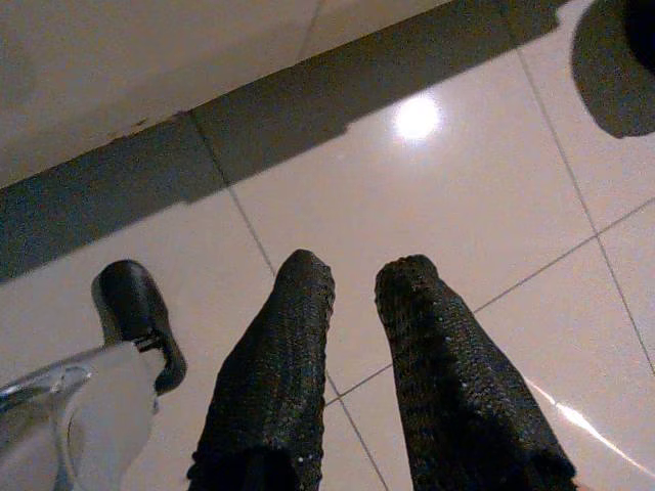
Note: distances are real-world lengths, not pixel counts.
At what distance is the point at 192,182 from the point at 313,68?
0.244m

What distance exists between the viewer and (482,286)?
0.696 metres

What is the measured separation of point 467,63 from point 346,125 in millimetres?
248

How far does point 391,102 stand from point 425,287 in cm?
61.3

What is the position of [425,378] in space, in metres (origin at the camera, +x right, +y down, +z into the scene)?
(0.016, 0.023, 0.068)

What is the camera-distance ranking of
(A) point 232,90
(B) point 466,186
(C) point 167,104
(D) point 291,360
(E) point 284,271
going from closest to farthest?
1. (D) point 291,360
2. (E) point 284,271
3. (C) point 167,104
4. (A) point 232,90
5. (B) point 466,186

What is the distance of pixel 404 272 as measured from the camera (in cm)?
8.7

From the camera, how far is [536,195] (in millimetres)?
725

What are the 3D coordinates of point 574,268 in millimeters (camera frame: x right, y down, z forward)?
(459, 54, 755)

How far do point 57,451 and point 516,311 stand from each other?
0.697 metres

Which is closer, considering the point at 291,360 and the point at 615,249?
the point at 291,360

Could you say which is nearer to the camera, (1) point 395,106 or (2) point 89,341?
(2) point 89,341

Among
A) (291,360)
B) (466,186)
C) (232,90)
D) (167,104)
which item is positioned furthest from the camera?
(466,186)

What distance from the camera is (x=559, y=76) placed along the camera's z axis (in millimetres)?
737

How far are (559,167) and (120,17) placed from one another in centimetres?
72.3

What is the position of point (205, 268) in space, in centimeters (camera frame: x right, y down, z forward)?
(-17.2, 4.1, 57.1)

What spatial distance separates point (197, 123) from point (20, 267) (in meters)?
0.291

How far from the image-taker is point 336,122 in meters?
0.619

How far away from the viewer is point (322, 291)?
83 mm

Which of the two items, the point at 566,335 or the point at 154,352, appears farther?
the point at 566,335

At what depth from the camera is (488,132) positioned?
690 millimetres

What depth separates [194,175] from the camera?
567 mm

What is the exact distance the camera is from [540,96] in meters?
0.724
